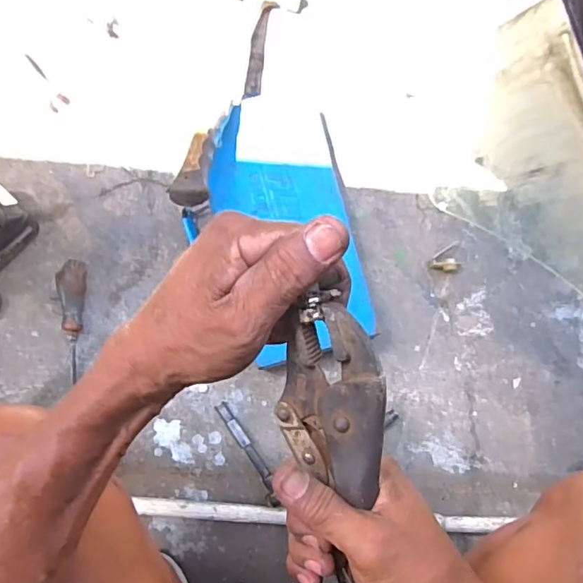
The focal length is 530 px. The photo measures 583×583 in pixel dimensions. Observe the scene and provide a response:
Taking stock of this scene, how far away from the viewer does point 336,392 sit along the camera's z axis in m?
0.267

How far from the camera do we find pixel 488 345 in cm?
67.5

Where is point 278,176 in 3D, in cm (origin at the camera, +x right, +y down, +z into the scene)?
(-1.4, -11.9, 65.4)

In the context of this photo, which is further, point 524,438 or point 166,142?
point 166,142

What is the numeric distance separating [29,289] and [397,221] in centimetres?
46.2

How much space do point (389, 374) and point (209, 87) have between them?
16.57 inches

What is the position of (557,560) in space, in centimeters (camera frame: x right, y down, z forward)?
(17.3, 17.6, 30.6)

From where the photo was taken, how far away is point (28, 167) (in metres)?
0.693

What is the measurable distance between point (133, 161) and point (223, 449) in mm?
376

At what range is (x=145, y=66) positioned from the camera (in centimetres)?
72.2

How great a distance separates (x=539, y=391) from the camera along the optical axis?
2.169 feet

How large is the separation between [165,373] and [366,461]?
0.115m

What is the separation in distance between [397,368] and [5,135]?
1.810 feet

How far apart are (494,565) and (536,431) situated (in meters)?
0.350

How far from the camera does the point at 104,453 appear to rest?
0.916 ft

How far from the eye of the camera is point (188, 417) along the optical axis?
2.100 ft

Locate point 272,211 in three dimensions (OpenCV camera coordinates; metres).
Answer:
(-0.022, -0.080, 0.648)

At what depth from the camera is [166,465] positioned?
62.5 centimetres

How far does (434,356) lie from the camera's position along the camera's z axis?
26.29 inches
